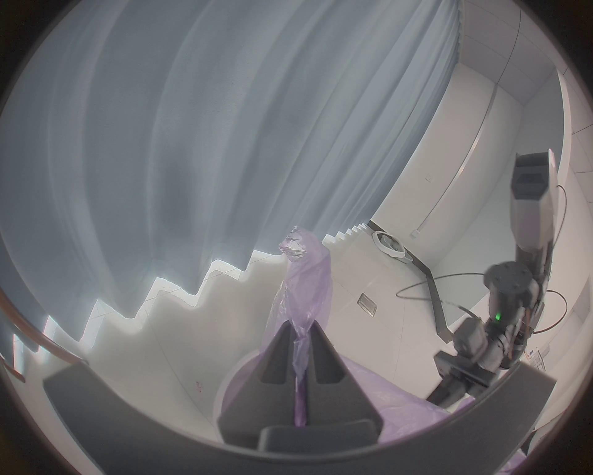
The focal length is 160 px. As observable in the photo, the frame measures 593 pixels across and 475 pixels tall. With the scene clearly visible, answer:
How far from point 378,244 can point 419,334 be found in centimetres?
96.6

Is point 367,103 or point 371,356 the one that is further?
point 371,356

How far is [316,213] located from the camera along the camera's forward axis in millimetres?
738

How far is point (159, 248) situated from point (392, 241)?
6.727 ft

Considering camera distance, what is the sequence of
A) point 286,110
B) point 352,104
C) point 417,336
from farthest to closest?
1. point 417,336
2. point 352,104
3. point 286,110

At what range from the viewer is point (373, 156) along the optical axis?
726 millimetres

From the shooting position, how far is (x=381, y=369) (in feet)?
1.604

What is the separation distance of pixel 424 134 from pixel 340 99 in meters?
1.856

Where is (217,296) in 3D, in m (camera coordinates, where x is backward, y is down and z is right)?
(-0.496, 0.199, -0.269)

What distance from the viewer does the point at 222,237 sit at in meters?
0.507

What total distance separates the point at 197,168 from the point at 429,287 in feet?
6.769

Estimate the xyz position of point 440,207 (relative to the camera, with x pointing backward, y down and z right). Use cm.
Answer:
(-144.7, -36.0, 169.1)

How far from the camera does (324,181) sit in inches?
24.09

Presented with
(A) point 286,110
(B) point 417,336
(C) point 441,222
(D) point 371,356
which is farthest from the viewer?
(C) point 441,222

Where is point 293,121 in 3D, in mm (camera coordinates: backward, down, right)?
(-333, -279, -6)

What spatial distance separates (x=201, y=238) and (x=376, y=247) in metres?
1.572

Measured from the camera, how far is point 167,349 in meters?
0.295

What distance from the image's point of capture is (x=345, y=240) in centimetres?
131.0

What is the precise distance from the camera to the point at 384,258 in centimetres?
139.4

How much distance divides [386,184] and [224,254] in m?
1.570

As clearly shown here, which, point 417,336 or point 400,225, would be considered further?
point 400,225

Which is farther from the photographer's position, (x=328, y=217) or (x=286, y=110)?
(x=328, y=217)

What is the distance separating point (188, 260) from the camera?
362 millimetres
